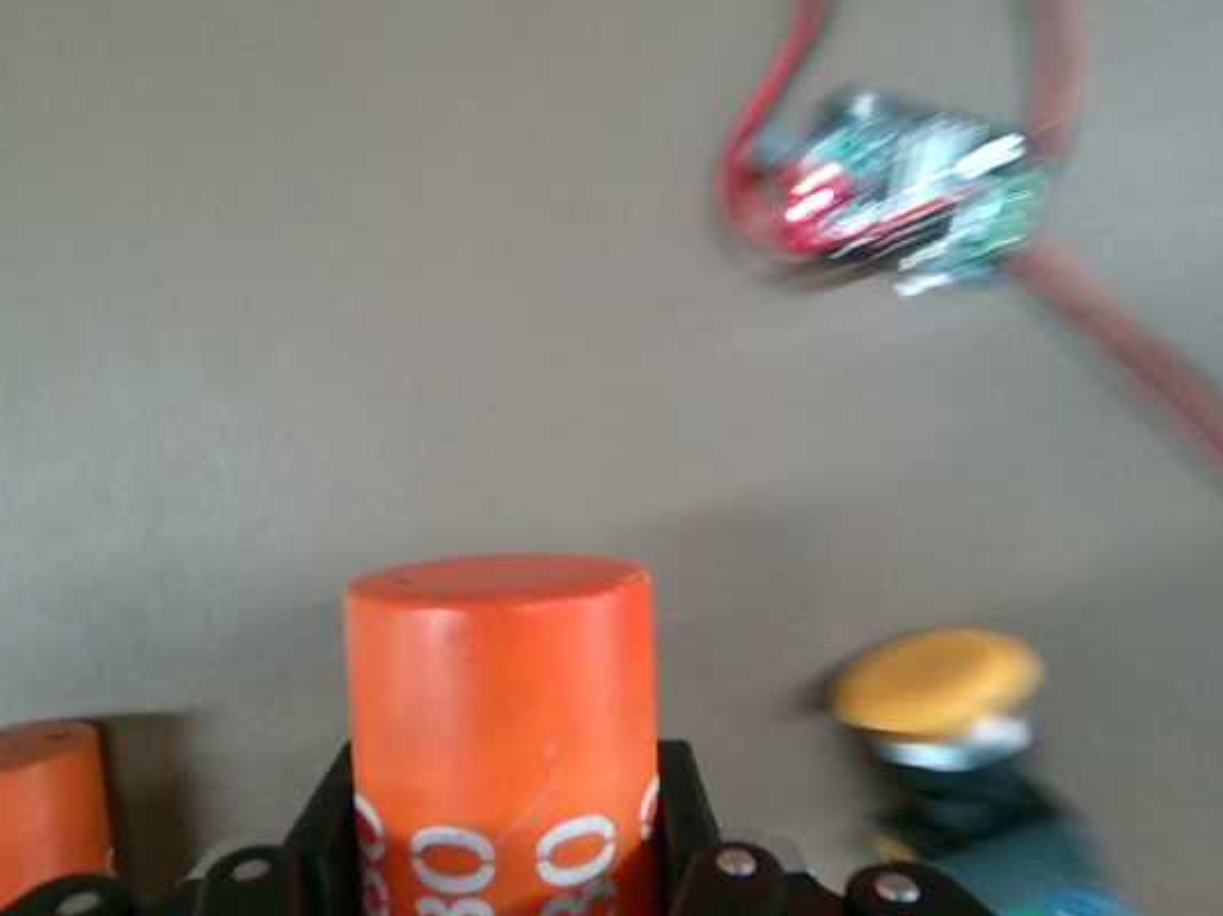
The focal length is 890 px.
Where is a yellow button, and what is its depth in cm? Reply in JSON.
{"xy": [926, 683], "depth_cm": 19.0}
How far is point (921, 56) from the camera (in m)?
0.21
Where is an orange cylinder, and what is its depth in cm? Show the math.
Position in the image: (500, 669)
Opposite edges: (356, 780), (656, 768)
Span in the image = √((656 − 356)² + (780 − 768)²) = 300 px
Actual span ≈ 4.3 cm
Depth = focal length × actual span / span in the image = 890 × 4.3 / 300 = 12.8 cm
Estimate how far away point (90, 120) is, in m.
0.22
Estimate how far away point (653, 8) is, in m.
0.21
